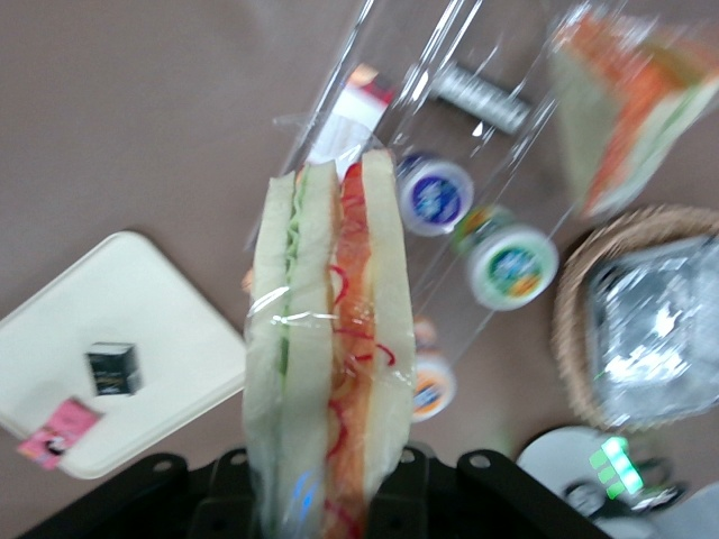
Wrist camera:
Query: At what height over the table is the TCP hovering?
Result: ~38.6 centimeters
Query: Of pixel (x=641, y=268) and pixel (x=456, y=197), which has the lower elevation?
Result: pixel (x=641, y=268)
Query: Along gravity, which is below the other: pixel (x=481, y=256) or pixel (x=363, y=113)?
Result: pixel (x=363, y=113)
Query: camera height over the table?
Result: ~50.8 centimeters
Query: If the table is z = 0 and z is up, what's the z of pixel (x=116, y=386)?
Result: ~2.9 centimeters
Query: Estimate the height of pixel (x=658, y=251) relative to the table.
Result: ~6.4 centimeters
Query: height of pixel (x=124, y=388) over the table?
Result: ~2.9 centimeters
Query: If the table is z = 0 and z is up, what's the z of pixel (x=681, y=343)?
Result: ~6.5 centimeters
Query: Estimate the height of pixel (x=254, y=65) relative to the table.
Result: ~0.0 centimeters
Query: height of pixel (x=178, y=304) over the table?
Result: ~0.0 centimeters
